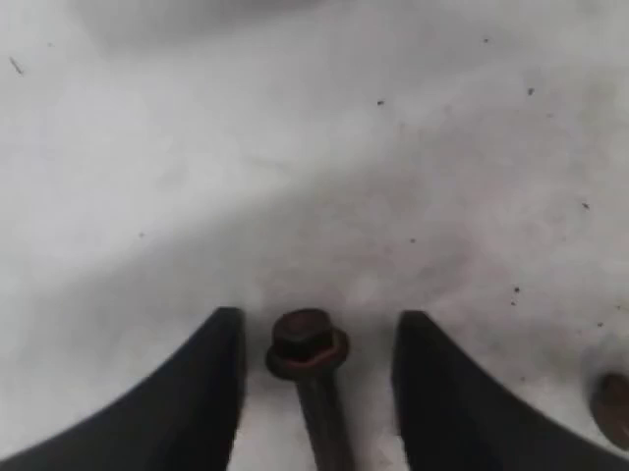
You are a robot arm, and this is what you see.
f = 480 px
* **viewer distance to the point at (104, 170) (meters):** 0.123
* **lens-to-point at (404, 75) distance (meters):** 0.125
* **camera-to-point at (610, 16) distance (meters):** 0.127
